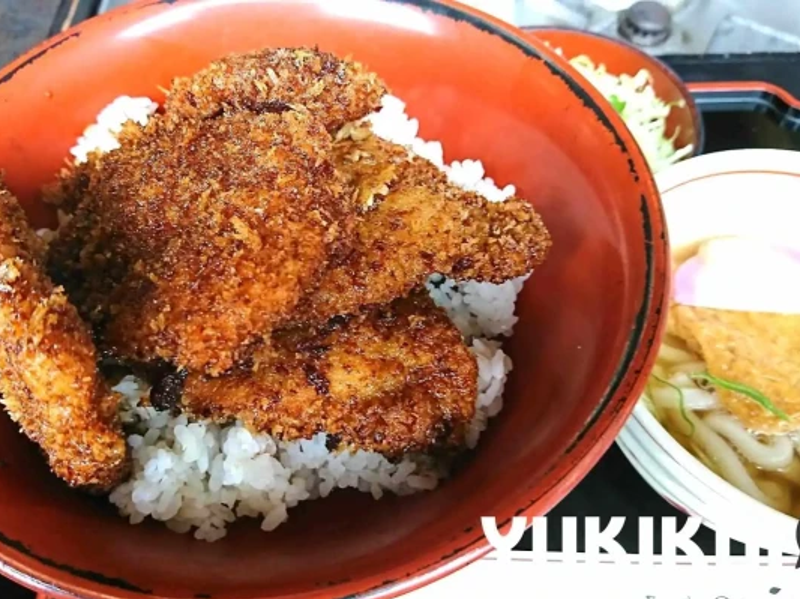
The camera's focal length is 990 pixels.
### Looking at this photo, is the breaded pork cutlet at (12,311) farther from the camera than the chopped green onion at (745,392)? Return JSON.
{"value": false}

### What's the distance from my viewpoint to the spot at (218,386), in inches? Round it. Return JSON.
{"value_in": 12}

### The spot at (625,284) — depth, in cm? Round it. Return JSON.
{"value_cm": 28}

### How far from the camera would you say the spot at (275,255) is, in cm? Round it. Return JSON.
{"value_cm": 28}

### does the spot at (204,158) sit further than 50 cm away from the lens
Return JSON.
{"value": false}

